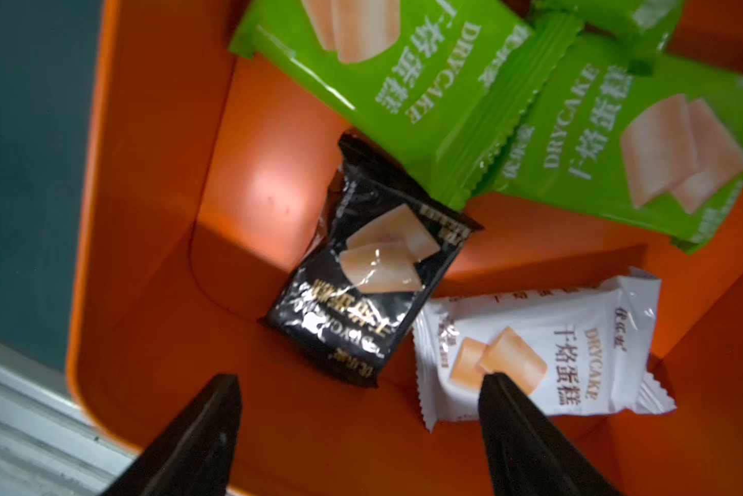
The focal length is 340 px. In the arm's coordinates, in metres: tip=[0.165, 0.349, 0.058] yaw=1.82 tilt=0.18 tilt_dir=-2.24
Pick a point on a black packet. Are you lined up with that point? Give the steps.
Black packet: at (370, 274)
Going straight down, the gripper lands at: (353, 337)
Gap right in the image ≈ 0.006 m
Gap up in the image ≈ 0.023 m
Image right, in the arm's axes = (cos(yaw), sin(yaw)) = (cos(1.82), sin(1.82)) = (-0.247, 0.969)
Image up, in the arm's axes = (-sin(yaw), cos(yaw)) = (-0.969, -0.247)
Move = gap right × image right + gap up × image up = 0.006 × (-0.247, 0.969) + 0.023 × (-0.969, -0.247) = (-0.024, 0.000) m
Target = tip + move = (0.165, 0.349) + (-0.024, 0.000) = (0.141, 0.349) m
Length of the move = √((-0.024)² + 0.000²) = 0.024 m
Lined up (within 0.02 m)? 0.024 ≥ 0.02, so no
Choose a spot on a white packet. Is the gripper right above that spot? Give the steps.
White packet: at (541, 353)
Going straight down, the gripper lands at: (353, 337)
Gap right in the image ≈ 0.065 m
Gap up in the image ≈ -0.004 m
Image right, in the arm's axes = (cos(yaw), sin(yaw)) = (cos(1.82), sin(1.82)) = (-0.247, 0.969)
Image up, in the arm's axes = (-sin(yaw), cos(yaw)) = (-0.969, -0.247)
Move = gap right × image right + gap up × image up = 0.065 × (-0.247, 0.969) + (-0.004) × (-0.969, -0.247) = (-0.012, 0.064) m
Target = tip + move = (0.165, 0.349) + (-0.012, 0.064) = (0.153, 0.413) m
Length of the move = √((-0.012)² + 0.064²) = 0.065 m
Lined up (within 0.02 m)? 0.065 ≥ 0.02, so no
